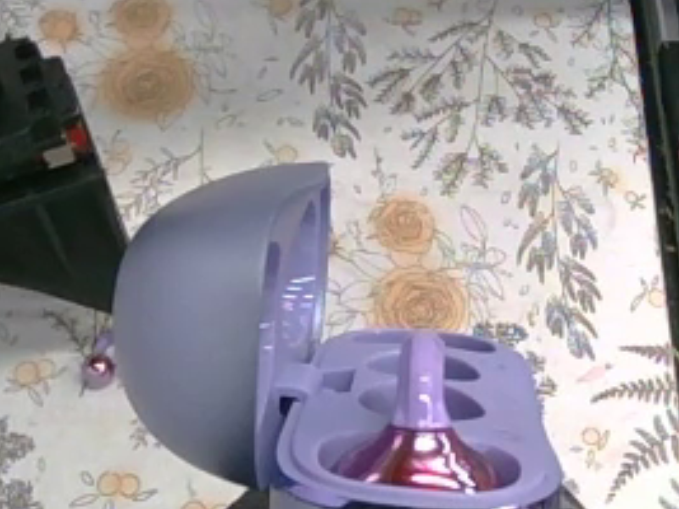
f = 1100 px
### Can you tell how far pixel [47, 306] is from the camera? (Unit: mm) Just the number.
472

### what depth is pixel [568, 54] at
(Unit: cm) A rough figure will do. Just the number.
54

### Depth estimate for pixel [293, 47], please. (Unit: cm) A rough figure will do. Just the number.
54

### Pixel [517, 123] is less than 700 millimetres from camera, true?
Yes.

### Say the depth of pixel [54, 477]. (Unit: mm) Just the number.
434

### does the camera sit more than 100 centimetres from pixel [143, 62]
No.

